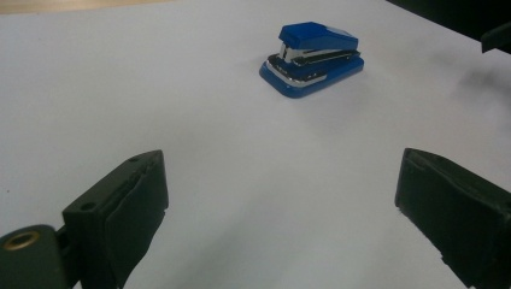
Not the length, the width: how wide is the stapler at <316, 59>, in centimeters? No need to be exact. Say it as you would aloud.
seven centimetres
What's the overall length of the stapler at <316, 59>, in centimeters? No need to be exact. Say it as you would aloud.
eleven centimetres
Looking at this photo, what's the depth of the stapler at <316, 59>, in centimeters? No need to be exact. Say it as you would aloud.
twenty-seven centimetres
